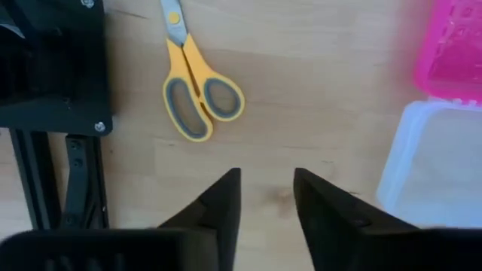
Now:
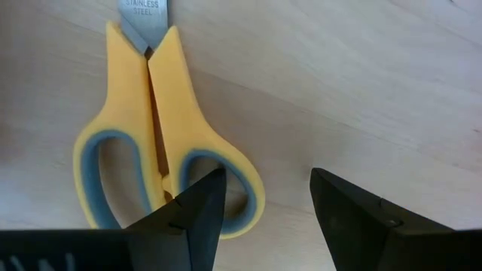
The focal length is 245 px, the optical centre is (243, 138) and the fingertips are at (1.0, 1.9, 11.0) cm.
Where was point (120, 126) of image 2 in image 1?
[178, 75]
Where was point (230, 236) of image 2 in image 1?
[229, 119]
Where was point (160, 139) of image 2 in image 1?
[193, 78]
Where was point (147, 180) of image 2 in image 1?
[193, 99]
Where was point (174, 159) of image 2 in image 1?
[201, 85]
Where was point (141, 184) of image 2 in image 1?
[190, 101]
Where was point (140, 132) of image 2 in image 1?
[185, 77]
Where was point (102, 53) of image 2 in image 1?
[163, 50]
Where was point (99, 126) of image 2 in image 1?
[170, 78]
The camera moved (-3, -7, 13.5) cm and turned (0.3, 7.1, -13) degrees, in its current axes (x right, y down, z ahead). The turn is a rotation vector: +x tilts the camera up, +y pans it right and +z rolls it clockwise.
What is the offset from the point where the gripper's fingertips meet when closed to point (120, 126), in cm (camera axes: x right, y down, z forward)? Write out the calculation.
In image 1: (178, 75)
Lens distortion: small
With the camera's turn undone = (178, 75) rotated by (-0.3, -7.1, 13) degrees = (161, 57)
Parallax in y = 57 - 126 = -69 px
Pixels from centre = 57 - 138 = -81 px
Depth = (focal length * move down - pixels from centre * move ahead) / parallax = (245 * (-7) - (-81) * 13.5) / (-69) = (-1715 - (-1093.5)) / (-69) = -621.5 / (-69) = 9.0 cm
Right of the camera = (x - centre x) * depth / focal length = (120 - 243) * 9.0 / 245 = -4.5 cm
Down from the camera = (y - centre y) * depth / focal length = (126 - 138) * 9.0 / 245 = -0.4 cm
From the fingertips = (right, down, depth) - fingertips = (-4.5, -0.4, 9.0) - (1.0, 1.9, 11.0) = (-5.5, -2.3, -2.0) cm
Would closing now pinch that exact spot? no
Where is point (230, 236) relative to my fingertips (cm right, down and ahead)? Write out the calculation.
In image 1: (229, 119)
Lens distortion: small
With the camera's turn undone = (229, 119) rotated by (-0.3, -7.1, 13) degrees = (203, 114)
Parallax in y = 114 - 236 = -122 px
Pixels from centre = 114 - 138 = -24 px
Depth = (focal length * move down - pixels from centre * move ahead) / parallax = (245 * (-7) - (-24) * 13.5) / (-122) = (-1715 - (-324)) / (-122) = -1391 / (-122) = 11.4 cm
Right of the camera = (x - centre x) * depth / focal length = (230 - 243) * 11.4 / 245 = -0.6 cm
Down from the camera = (y - centre y) * depth / focal length = (236 - 138) * 11.4 / 245 = 4.6 cm
From the fingertips = (right, down, depth) - fingertips = (-0.6, 4.6, 11.4) - (1.0, 1.9, 11.0) = (-1.6, 2.7, 0.4) cm
Would closing now pinch that exact spot? no
